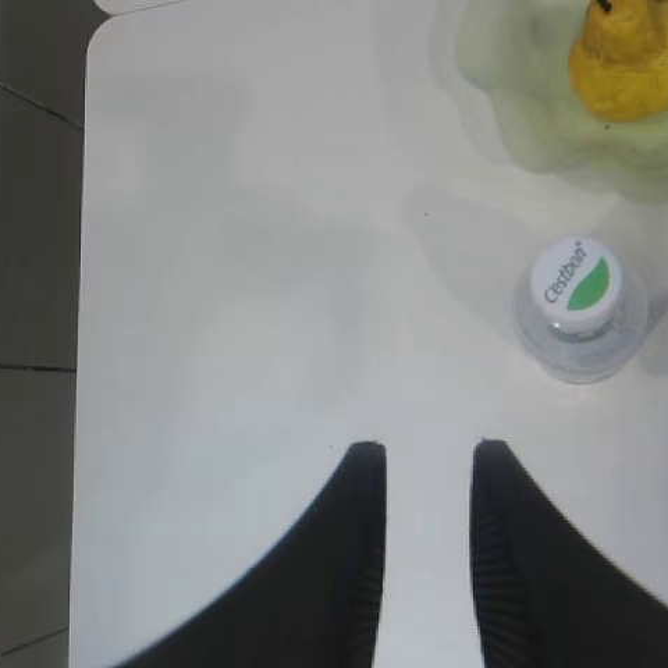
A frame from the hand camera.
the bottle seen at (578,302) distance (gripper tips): 14 centimeters.
